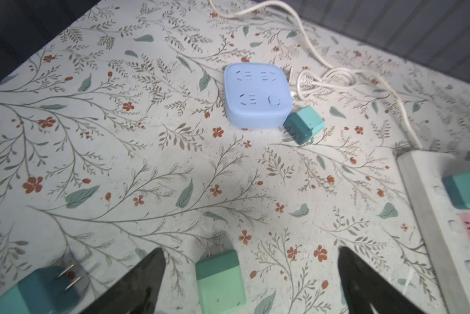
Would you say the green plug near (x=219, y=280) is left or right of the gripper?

left

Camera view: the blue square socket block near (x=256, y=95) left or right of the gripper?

right

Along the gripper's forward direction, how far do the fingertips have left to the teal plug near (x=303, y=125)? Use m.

0.179 m

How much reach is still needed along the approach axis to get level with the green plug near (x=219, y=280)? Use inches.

1.5 in

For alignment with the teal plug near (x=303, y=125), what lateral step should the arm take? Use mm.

78 mm to the right

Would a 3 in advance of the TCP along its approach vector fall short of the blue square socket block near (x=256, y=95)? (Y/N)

Y

